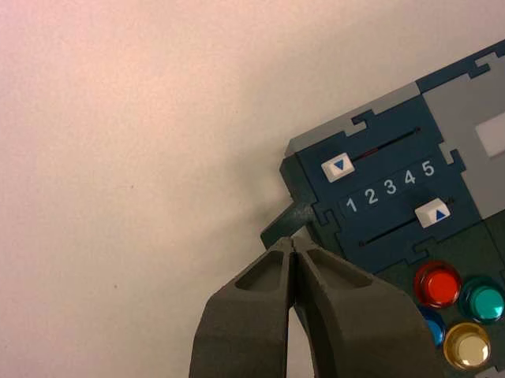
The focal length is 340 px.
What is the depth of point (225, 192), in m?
0.32
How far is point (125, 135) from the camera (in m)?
0.32
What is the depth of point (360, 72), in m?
0.33
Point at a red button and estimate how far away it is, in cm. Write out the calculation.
Location: (438, 283)
Edges: (414, 278), (459, 291)
Size in the image = √((459 - 414)² + (291 - 278)²) = 47 px
Real size ≈ 3.0 cm
Distance = focal length × real size / size in the image = 340 × 3.0 / 47 = 21.7 cm
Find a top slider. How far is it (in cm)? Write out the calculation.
Location: (338, 168)
Edges: (325, 173), (350, 161)
Size in the image = √((350 - 325)² + (173 - 161)²) = 28 px
Real size ≈ 1.8 cm
Distance = focal length × real size / size in the image = 340 × 1.8 / 28 = 21.9 cm
